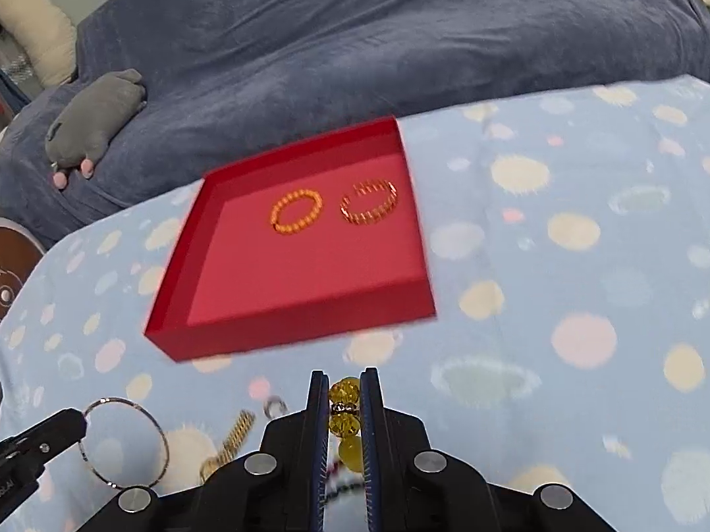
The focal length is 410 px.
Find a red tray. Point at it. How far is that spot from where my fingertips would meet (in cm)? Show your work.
Where the fingertips would meet: pixel (349, 397), depth: about 12.9 cm
Red tray: pixel (242, 285), depth: about 39.2 cm
Forward = object depth - fingertip depth = 39.2 - 12.9 = 26.3 cm
Right of the fingertips: about -10.2 cm
Down from the fingertips: about -3.6 cm
Distance = sqrt(forward^2 + right^2 + down^2) = sqrt(26.3^2 + (-10.2)^2 + (-3.6)^2) = 28.4 cm
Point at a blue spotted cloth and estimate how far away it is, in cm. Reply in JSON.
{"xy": [648, 333], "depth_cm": 22.7}
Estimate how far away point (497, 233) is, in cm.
33.1
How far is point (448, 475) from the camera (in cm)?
6.9
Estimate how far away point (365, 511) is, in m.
0.222
